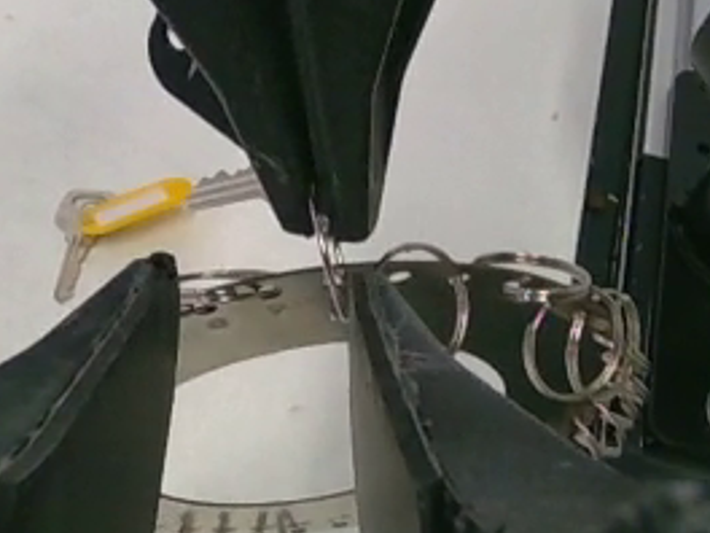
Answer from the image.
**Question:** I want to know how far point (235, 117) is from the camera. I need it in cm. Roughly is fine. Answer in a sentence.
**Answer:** The range from the camera to point (235, 117) is 16 cm.

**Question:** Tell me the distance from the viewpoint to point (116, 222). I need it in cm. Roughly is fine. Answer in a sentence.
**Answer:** The distance between the lens and point (116, 222) is 42 cm.

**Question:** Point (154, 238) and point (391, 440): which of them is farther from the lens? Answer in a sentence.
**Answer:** Comparing how far point (154, 238) and point (391, 440) are from the camera, the farther is point (154, 238).

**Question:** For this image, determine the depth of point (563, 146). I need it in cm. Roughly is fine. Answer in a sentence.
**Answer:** Relative to the camera, point (563, 146) sits at a depth of 49 cm.

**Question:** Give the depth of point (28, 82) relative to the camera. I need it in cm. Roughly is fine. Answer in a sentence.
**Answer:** Along the camera's viewing axis, point (28, 82) is 47 cm out.

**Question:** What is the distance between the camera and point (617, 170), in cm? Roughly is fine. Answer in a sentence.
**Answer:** From the lens, point (617, 170) is about 49 cm away.

